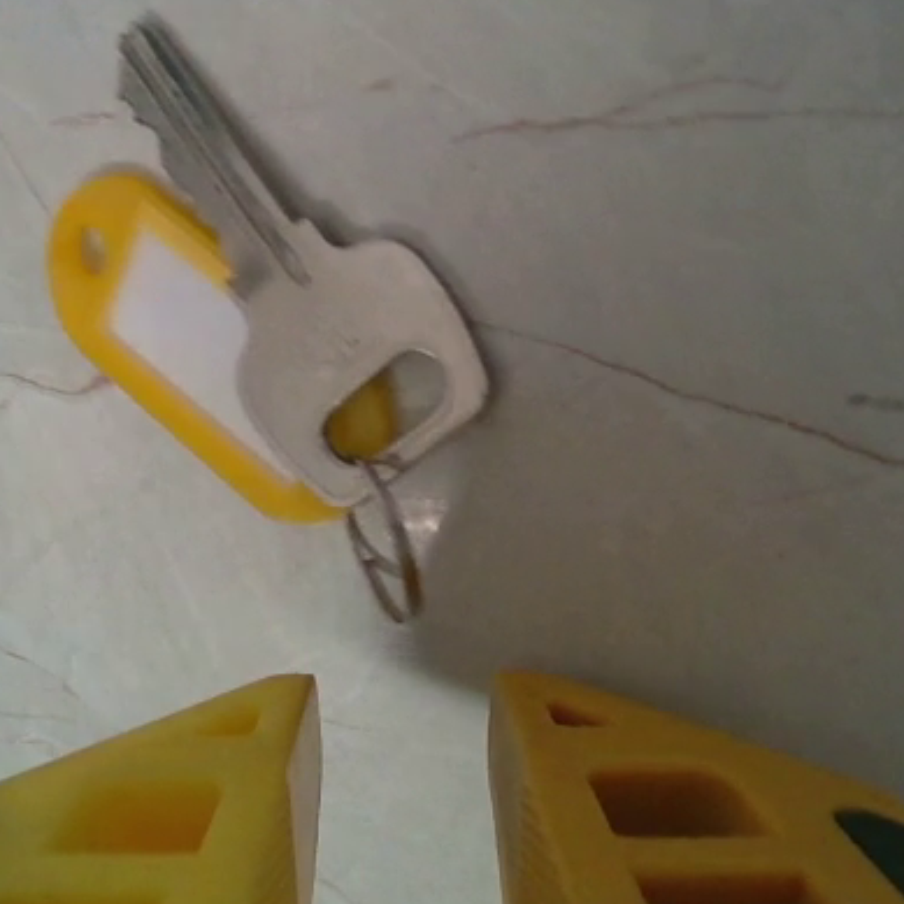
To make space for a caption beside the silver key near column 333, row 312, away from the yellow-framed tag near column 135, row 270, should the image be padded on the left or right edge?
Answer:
right
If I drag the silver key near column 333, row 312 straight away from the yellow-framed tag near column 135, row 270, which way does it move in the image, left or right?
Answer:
right
